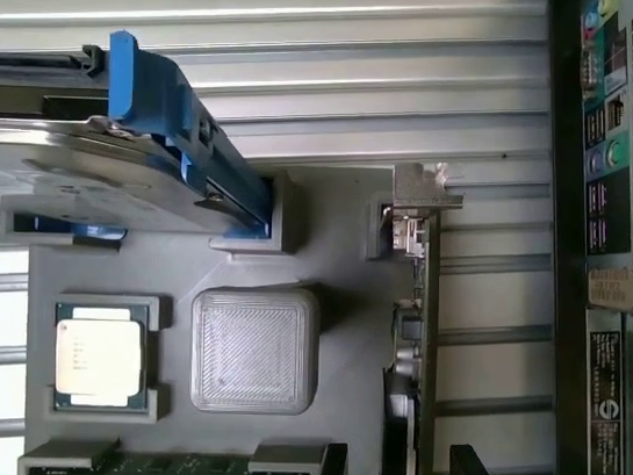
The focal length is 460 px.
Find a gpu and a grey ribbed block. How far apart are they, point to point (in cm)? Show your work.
Gpu: at (414, 346), depth ≈ 17.8 cm
Grey ribbed block: at (252, 351), depth ≈ 10.3 cm
Gap in the image plane ≈ 4.6 cm
Depth gap = 17.8 - 10.3 = 7.5 cm
Straight-line distance = sqrt(gap in the image plane^2 + depth gap^2) = sqrt(4.6^2 + 7.5^2) = 8.8 cm
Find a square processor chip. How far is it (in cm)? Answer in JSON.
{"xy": [101, 355], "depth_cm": 22.7}
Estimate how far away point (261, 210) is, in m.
0.20
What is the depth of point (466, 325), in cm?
25.3
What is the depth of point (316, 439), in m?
0.24
